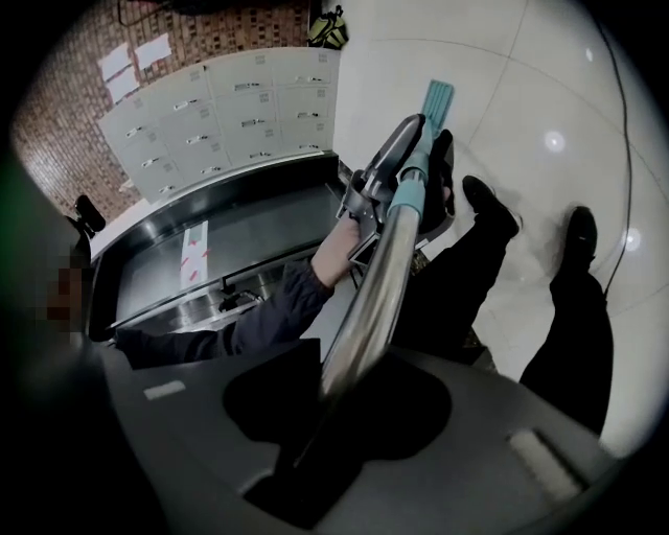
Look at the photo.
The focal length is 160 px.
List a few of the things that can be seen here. Metal pole, white cabinet doors, black shoes, dark cable
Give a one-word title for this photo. Lockers
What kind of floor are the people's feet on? Shiny, pale tiled floor
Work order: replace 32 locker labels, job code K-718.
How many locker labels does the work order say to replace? 32 labels
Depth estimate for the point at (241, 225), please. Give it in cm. Approximately 103.9 cm
